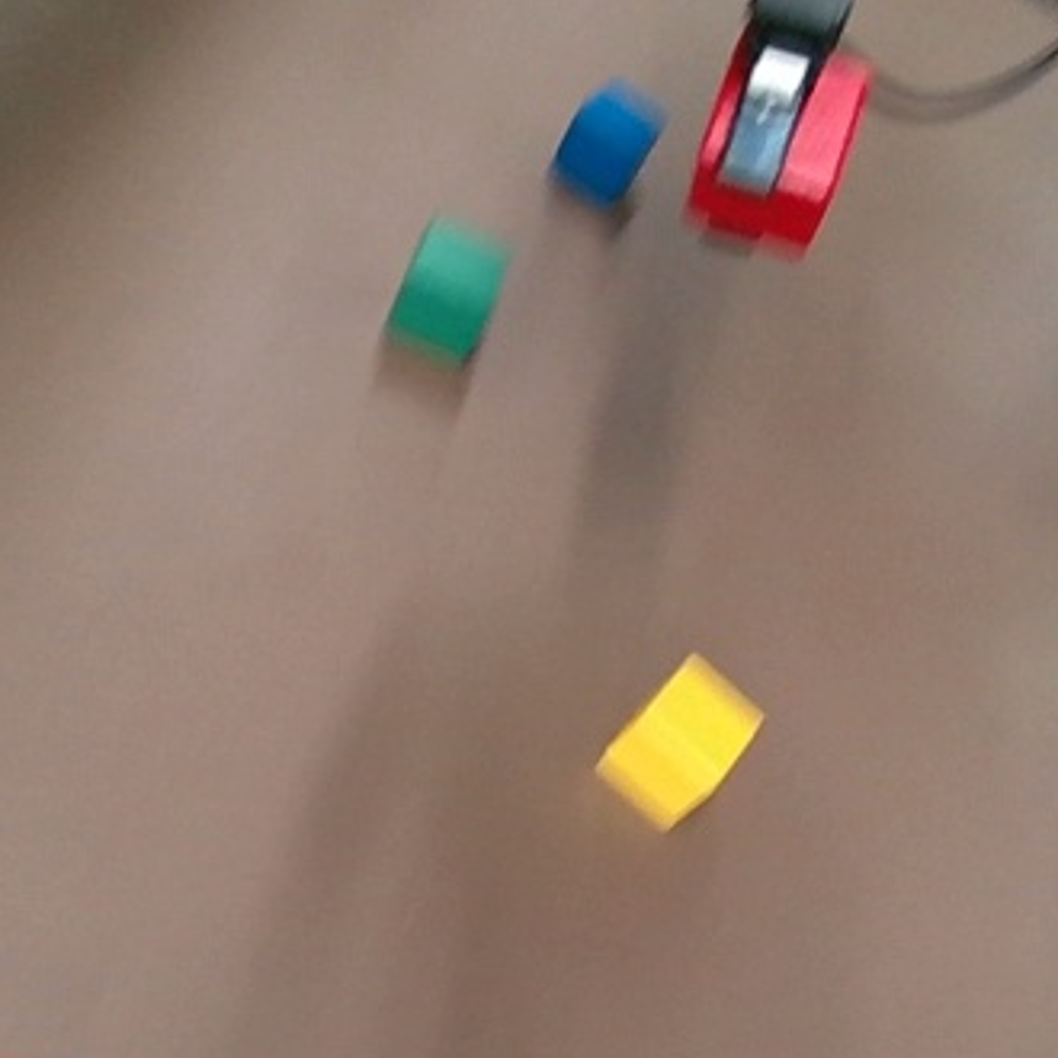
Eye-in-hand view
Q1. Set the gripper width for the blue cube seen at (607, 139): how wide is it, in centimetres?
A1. 5.5cm wide.

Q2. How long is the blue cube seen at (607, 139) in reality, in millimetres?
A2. That's around 79mm.

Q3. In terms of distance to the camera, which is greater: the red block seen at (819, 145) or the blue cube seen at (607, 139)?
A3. The blue cube sits farther back.

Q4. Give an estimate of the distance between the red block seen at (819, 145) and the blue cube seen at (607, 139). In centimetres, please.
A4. That's roughly 35.3cm.

